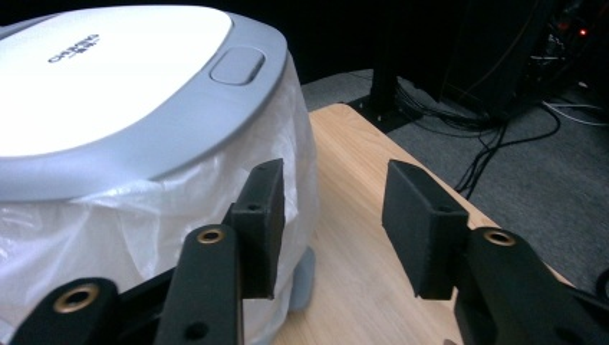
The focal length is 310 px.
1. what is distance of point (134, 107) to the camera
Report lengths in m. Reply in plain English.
Estimated at 0.13 m.
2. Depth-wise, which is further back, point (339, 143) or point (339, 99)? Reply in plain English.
I'd go with point (339, 99).
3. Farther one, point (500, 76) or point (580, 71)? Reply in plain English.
It would be point (580, 71).
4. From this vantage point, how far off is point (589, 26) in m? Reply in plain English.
Its depth is about 1.40 m.
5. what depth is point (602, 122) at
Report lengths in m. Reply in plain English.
Depth: 1.43 m.
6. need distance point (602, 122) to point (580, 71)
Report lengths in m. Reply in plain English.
Around 0.28 m, point to point.
